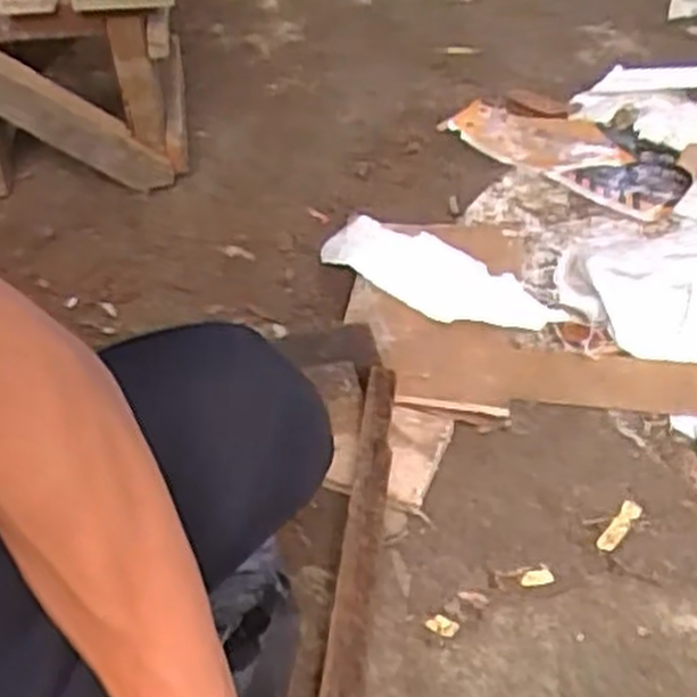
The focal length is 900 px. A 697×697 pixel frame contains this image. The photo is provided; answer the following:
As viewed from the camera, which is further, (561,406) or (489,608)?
(561,406)

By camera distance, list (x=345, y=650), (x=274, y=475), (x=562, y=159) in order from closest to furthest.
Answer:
(x=274, y=475) → (x=345, y=650) → (x=562, y=159)

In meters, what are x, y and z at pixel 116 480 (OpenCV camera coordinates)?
(-0.094, 0.053, 0.364)

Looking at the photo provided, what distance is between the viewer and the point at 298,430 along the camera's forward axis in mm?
481

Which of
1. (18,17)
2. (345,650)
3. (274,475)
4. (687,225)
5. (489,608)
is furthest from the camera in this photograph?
(687,225)

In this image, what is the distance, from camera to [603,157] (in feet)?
3.763

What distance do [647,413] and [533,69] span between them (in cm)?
62.1

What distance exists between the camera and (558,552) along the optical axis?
0.760m

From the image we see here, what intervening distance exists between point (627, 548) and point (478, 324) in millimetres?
260

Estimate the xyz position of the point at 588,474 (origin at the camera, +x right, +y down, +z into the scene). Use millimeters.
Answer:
(211, 111, 809)

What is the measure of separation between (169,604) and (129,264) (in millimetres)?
696

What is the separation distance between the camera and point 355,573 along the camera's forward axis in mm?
696

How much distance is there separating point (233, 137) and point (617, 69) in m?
0.537

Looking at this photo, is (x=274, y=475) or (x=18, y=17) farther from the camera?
(x=18, y=17)

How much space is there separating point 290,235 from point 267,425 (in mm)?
618

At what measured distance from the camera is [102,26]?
36.30 inches

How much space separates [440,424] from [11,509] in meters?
0.524

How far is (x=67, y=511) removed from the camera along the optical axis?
13.61 inches

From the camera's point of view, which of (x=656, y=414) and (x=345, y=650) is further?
(x=656, y=414)

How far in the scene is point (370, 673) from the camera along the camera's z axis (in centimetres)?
68.9

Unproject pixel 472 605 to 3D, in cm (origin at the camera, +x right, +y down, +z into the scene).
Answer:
(9.8, 20.4, 72.5)

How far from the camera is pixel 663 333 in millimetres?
879

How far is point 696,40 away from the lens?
1342 mm
